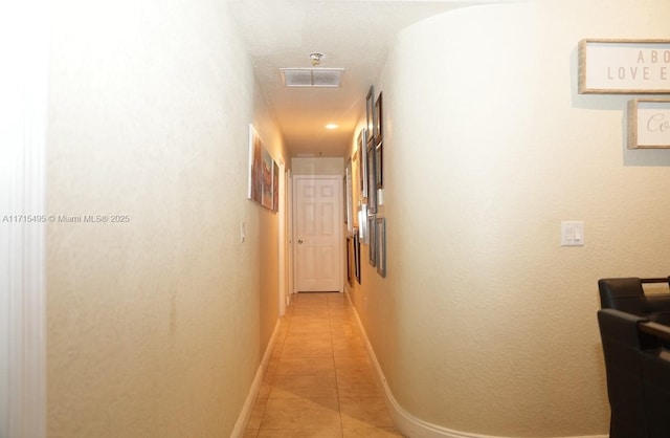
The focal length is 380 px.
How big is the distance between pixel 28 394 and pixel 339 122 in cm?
391

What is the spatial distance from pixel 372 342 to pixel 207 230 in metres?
2.17

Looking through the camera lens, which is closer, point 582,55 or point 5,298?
point 5,298

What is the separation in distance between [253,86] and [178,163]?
1.66 m

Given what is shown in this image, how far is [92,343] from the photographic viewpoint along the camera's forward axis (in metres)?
0.82

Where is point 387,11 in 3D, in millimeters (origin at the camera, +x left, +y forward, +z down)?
(-279, 1994, -1098)

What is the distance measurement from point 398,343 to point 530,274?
2.83 feet

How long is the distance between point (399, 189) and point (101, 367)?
5.83 feet

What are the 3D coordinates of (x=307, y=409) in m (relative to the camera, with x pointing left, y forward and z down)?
(0.19, 2.52, 1.27)

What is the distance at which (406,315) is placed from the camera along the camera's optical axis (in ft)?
7.20

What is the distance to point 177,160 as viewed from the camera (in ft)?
4.28

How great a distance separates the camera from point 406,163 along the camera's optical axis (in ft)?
7.17

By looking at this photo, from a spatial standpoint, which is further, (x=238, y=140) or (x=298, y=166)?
(x=298, y=166)

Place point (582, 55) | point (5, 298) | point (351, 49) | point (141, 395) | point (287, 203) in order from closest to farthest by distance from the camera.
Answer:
point (5, 298)
point (141, 395)
point (582, 55)
point (351, 49)
point (287, 203)

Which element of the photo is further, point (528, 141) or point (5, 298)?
point (528, 141)

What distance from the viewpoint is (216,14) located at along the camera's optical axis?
1.76m

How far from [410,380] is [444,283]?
2.03 ft

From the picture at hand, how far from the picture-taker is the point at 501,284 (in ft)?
6.32

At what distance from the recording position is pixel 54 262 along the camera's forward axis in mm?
732

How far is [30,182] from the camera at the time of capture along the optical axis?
2.25 feet

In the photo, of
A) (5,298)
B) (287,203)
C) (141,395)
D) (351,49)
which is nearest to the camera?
(5,298)

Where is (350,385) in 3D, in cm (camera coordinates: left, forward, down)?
(-12, 289, 127)

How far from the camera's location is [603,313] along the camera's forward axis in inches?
43.1
